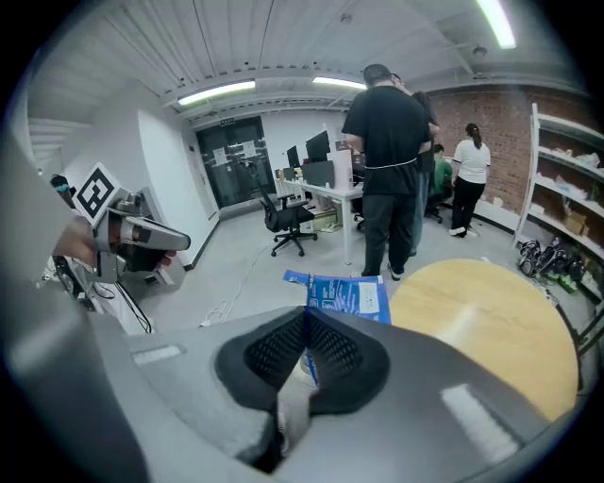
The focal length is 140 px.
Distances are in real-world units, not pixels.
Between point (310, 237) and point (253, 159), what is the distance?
314.3 cm

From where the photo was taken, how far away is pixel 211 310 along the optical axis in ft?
3.720

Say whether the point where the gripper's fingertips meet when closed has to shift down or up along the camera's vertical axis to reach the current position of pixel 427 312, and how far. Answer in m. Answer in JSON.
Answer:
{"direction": "down", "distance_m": 0.110}

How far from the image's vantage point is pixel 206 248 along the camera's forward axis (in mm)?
2359

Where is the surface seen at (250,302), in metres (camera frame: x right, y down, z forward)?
(-0.502, 0.596, 1.196)

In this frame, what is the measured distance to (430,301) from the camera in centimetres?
25.0

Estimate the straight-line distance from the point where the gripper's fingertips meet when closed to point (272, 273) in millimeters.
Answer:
1500

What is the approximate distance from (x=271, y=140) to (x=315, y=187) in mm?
3202

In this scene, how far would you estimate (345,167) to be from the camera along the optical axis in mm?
1023

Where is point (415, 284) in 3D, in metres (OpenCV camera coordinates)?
(0.282, 0.121, 0.304)

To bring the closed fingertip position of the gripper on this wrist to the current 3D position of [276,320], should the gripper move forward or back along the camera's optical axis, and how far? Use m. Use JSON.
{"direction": "back", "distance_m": 0.029}

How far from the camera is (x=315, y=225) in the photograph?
2192mm

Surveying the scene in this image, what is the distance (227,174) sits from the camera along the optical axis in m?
3.605

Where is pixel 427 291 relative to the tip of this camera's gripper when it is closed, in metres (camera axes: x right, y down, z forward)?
(0.303, 0.080, 0.167)

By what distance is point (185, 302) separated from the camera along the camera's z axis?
4.060 feet

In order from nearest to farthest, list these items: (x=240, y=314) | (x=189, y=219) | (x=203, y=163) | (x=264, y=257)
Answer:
(x=240, y=314)
(x=264, y=257)
(x=189, y=219)
(x=203, y=163)

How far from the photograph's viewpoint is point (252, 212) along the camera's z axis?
153.75 inches

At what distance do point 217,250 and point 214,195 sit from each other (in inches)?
93.94

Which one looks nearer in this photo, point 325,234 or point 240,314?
point 240,314

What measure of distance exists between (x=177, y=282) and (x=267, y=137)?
4027 millimetres

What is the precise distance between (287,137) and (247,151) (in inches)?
47.42

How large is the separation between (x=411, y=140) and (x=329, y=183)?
753 millimetres

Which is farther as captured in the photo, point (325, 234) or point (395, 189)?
point (325, 234)

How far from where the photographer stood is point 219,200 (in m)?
3.821

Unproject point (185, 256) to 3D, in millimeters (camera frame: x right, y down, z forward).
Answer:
(-1757, 275, 1728)

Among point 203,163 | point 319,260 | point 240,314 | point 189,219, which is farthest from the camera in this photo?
point 203,163

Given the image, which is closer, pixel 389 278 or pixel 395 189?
pixel 395 189
